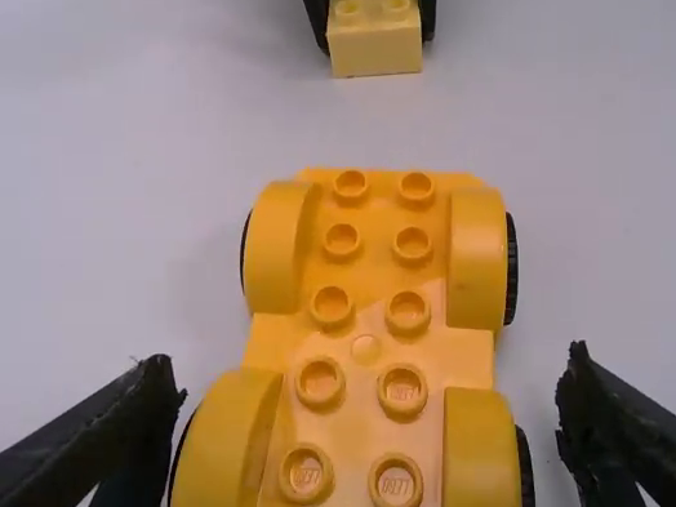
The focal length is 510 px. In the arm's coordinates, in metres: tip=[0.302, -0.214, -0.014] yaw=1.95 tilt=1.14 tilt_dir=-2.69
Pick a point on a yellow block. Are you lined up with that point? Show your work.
Yellow block: pixel (374, 36)
Spot straight below the gripper: (366, 388)
Gap right in the picture ≈ 0.003 m
Gap up in the picture ≈ 0.119 m
Picture right, in the arm's axes = (cos(yaw), sin(yaw)) = (cos(1.95), sin(1.95)) = (-0.370, 0.929)
Picture up, in the arm's axes = (-sin(yaw), cos(yaw)) = (-0.929, -0.370)
Move = gap right × picture right + gap up × picture up = 0.003 × (-0.370, 0.929) + 0.119 × (-0.929, -0.370) = (-0.112, -0.041) m
Goal = tip + move = (0.302, -0.214) + (-0.112, -0.041) = (0.190, -0.255) m
Distance to move = √((-0.112)² + (-0.041)²) = 0.119 m
Lined up (within 0.02 m)? 0.119 ≥ 0.02, so no
